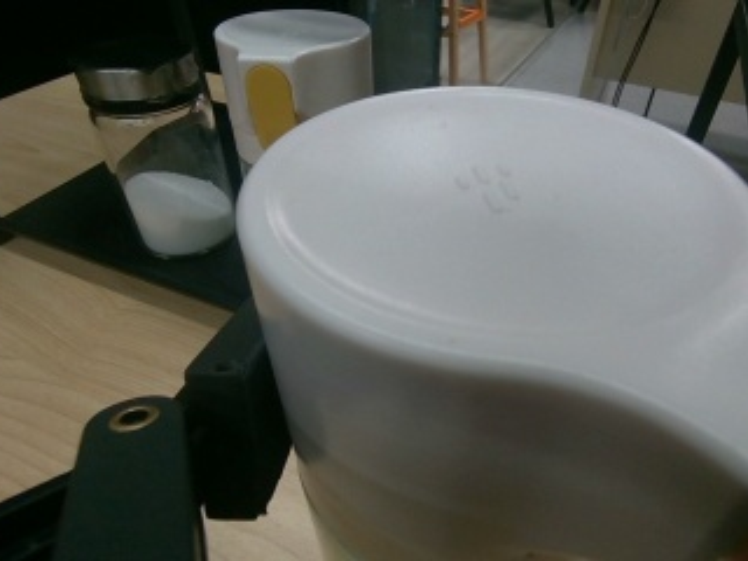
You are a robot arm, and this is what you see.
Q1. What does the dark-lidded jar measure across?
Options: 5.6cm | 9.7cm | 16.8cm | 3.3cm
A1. 5.6cm

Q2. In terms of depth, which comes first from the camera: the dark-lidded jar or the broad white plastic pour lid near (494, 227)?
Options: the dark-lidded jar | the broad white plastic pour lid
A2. the broad white plastic pour lid

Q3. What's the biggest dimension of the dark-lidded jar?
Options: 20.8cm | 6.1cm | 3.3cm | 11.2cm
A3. 11.2cm

